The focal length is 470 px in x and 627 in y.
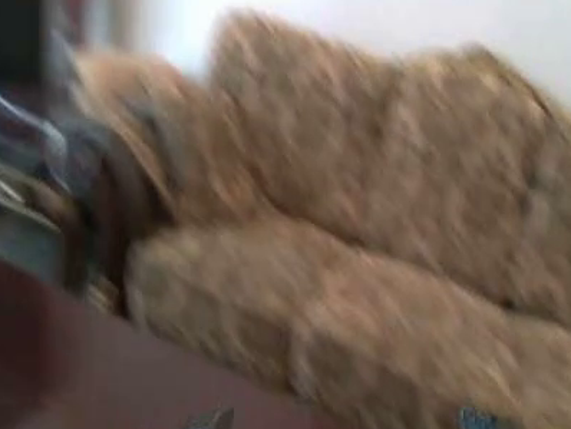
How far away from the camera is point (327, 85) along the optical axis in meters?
1.775

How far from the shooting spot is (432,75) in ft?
5.525

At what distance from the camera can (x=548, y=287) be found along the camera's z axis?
1.494 metres

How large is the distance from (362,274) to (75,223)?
37.49 inches

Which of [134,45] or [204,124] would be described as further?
[134,45]

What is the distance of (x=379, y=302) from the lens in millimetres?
1342

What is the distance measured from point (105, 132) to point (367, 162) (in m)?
0.888

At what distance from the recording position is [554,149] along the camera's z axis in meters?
1.522

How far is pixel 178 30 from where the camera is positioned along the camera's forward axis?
2322 mm

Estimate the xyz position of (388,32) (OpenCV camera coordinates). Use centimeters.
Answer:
(42.7, -56.2, 195.7)

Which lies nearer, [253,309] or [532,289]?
[253,309]

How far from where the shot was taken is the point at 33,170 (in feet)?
5.519

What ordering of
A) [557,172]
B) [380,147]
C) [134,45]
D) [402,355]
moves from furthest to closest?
[134,45] → [380,147] → [557,172] → [402,355]

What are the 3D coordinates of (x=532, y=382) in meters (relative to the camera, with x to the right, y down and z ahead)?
(0.653, 0.331, 1.162)

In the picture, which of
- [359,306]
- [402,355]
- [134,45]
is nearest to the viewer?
[402,355]

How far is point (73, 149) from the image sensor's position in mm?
1484

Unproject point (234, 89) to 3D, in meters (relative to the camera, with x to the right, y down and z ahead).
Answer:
(-0.195, -0.362, 1.882)

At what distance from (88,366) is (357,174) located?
113.8 cm

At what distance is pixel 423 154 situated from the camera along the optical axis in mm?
1665

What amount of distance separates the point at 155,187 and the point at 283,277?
44.5 cm

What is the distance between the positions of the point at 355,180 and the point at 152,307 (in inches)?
31.52

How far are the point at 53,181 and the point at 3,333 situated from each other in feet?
2.899

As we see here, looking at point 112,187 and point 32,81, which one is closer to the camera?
point 112,187
